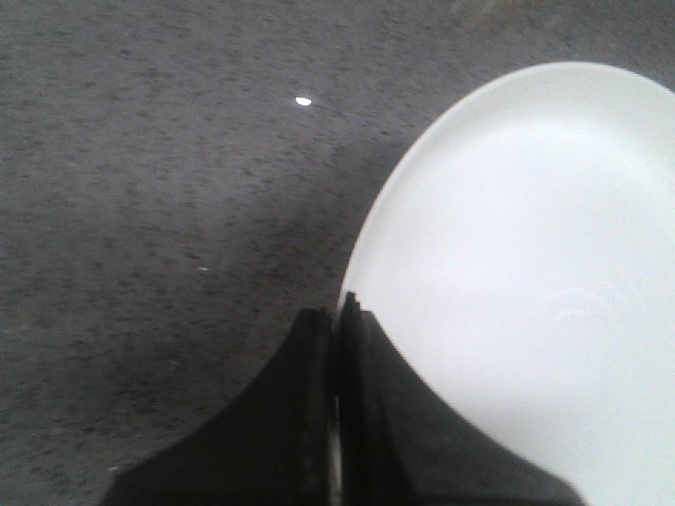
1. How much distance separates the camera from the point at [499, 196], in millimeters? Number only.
181
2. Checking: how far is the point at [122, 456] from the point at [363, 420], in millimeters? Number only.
165
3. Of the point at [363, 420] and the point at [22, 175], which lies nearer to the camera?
point at [363, 420]
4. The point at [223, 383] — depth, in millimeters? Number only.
224
